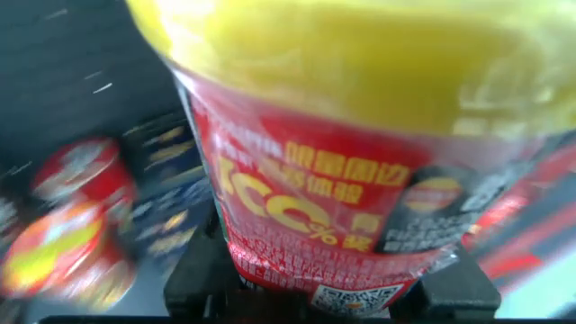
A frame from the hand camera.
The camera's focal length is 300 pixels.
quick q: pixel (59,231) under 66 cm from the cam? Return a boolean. True
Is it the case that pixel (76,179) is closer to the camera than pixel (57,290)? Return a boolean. False
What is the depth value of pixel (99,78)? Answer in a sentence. Pixel (99,78) sits 37.6 cm from the camera.
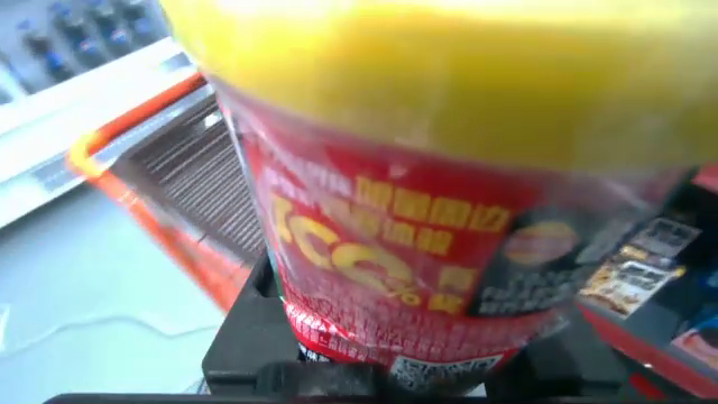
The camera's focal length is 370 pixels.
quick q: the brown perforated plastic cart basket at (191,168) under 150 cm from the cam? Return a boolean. True
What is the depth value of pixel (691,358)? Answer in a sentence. Pixel (691,358) sits 70.7 cm from the camera.
